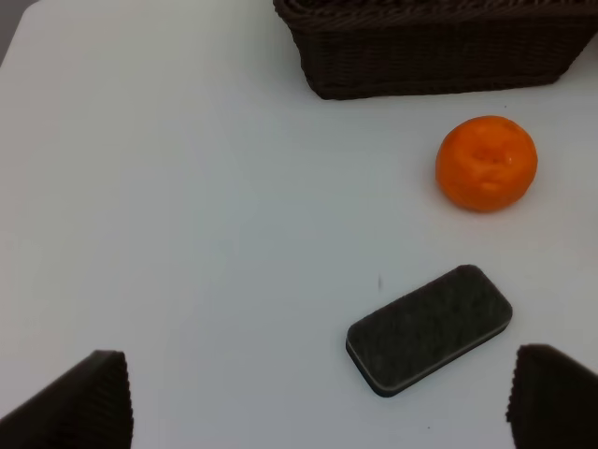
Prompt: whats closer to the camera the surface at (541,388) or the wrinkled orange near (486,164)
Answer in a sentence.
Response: The surface at (541,388) is nearer the lens.

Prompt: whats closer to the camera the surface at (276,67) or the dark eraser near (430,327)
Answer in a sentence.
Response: The dark eraser near (430,327) is nearer the lens.

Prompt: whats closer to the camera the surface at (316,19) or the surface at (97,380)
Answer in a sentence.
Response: The surface at (97,380) is nearer the lens.

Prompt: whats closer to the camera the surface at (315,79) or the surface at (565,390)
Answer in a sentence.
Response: The surface at (565,390) is nearer the lens.

